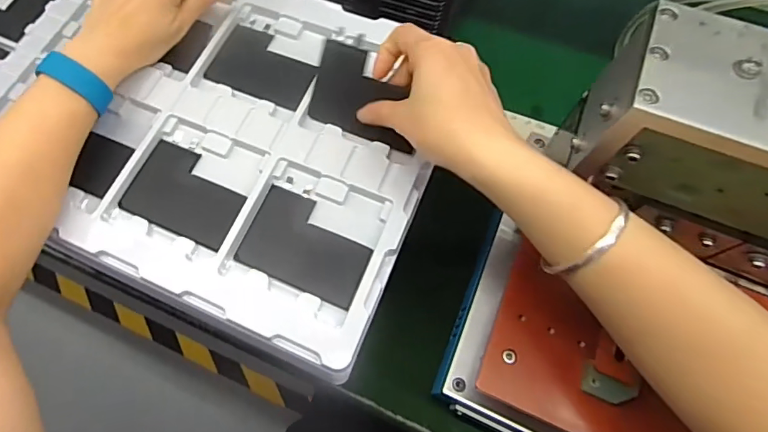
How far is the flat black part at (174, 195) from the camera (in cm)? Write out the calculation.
Edge pixels: (137, 172), (234, 221)
Real span ≈ 8.2 cm
Span in the image = √((234 − 137)² + (221 − 172)²) = 109 px
Focal length ≈ 490 px
Depth = focal length × real span ÷ span in the image = 490 × 8.2 ÷ 109 = 36.9 cm
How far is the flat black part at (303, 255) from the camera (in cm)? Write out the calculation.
Edge pixels: (252, 220), (365, 272)
Real span ≈ 8.9 cm
Span in the image = √((365 − 252)² + (272 − 220)²) = 124 px
Depth = focal length × real span ÷ span in the image = 490 × 8.9 ÷ 124 = 35.2 cm
